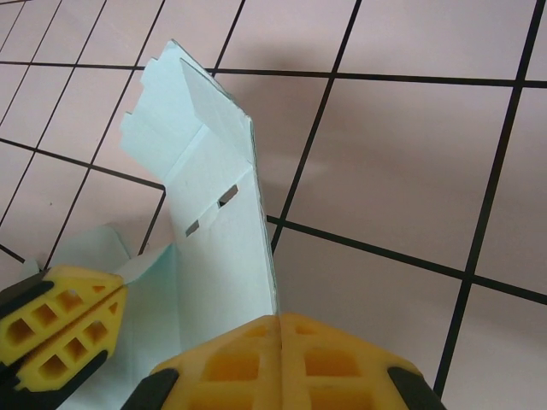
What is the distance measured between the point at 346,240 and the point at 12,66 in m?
0.492

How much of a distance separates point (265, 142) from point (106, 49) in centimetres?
23.7

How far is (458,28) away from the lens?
18.8cm

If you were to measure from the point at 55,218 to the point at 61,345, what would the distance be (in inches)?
6.71

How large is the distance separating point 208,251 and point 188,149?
0.215 feet

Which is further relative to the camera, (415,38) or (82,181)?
(82,181)

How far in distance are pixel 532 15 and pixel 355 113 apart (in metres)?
0.098

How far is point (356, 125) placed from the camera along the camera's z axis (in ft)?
0.650

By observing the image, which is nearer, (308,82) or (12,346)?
(12,346)

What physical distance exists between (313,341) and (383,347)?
10.2 centimetres

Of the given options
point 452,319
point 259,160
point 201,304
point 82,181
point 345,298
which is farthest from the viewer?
point 82,181

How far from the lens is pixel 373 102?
19.8cm

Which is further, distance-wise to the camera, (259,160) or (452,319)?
(259,160)

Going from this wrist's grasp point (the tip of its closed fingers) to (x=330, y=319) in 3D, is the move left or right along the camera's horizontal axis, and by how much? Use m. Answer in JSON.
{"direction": "right", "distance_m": 0.027}

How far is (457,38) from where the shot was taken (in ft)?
0.611

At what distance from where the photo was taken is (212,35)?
27.7 centimetres

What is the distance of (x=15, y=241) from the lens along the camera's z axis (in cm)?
31.7

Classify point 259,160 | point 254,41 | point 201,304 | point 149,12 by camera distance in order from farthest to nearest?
point 149,12 > point 254,41 > point 259,160 > point 201,304

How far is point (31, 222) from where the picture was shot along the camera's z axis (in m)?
0.314

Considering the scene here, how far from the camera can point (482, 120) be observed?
0.554ft

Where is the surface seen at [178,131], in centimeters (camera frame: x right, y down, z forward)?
(-5.7, -4.6, 20.2)

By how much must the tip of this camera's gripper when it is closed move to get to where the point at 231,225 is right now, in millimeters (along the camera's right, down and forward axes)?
(-23, -26, 75)

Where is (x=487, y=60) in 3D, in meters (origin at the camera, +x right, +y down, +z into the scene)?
(0.113, -0.078, 0.176)

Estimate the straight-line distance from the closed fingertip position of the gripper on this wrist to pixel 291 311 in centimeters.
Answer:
9.4

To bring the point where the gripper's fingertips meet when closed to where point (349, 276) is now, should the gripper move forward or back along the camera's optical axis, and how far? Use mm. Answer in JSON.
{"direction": "forward", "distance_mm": 83}

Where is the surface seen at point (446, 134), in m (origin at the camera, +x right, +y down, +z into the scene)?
(0.090, -0.039, 0.175)

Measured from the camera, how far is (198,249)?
0.656ft
